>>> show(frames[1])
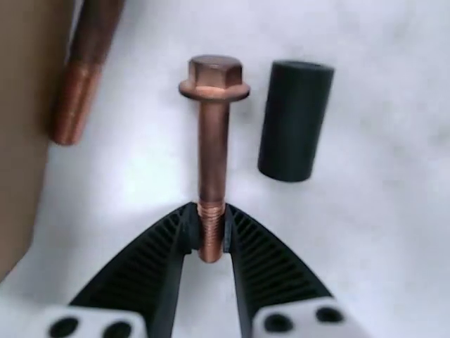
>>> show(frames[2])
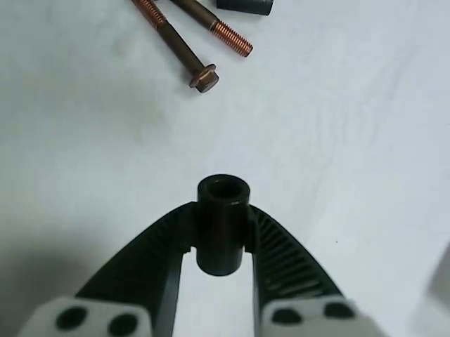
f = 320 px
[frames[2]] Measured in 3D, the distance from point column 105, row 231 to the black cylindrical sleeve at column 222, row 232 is eleven centimetres.
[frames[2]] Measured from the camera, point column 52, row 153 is twenty centimetres away.
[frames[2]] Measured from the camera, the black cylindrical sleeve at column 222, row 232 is twelve centimetres away.
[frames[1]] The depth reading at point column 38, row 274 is fourteen centimetres.
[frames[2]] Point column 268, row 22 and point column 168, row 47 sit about seven centimetres from each other.
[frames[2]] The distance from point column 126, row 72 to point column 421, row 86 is twenty-one centimetres.
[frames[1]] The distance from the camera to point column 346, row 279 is fourteen centimetres.
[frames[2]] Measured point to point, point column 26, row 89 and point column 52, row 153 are four centimetres apart.
